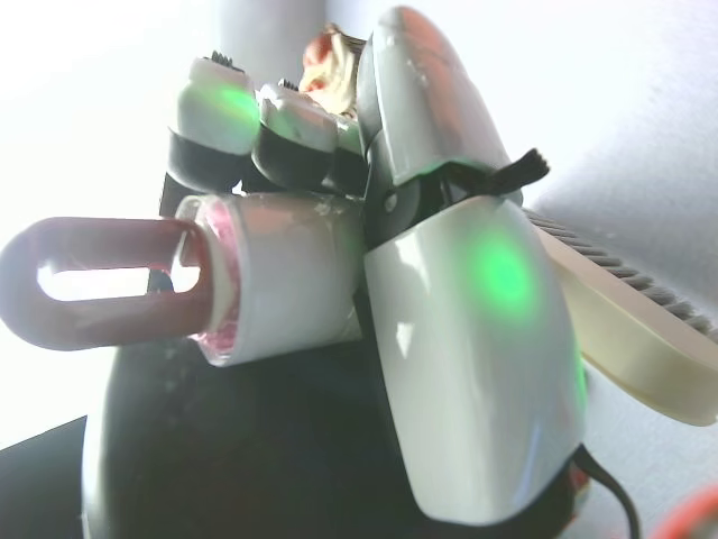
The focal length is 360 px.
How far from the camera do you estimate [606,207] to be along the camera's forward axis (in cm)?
20.0

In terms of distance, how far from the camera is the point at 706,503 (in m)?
0.193

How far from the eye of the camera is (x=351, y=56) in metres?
0.236

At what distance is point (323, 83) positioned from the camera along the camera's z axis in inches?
9.71

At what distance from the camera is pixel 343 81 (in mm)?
243

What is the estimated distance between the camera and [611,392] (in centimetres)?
22.9

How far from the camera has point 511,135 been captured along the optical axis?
0.236 m

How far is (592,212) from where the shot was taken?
0.207 m
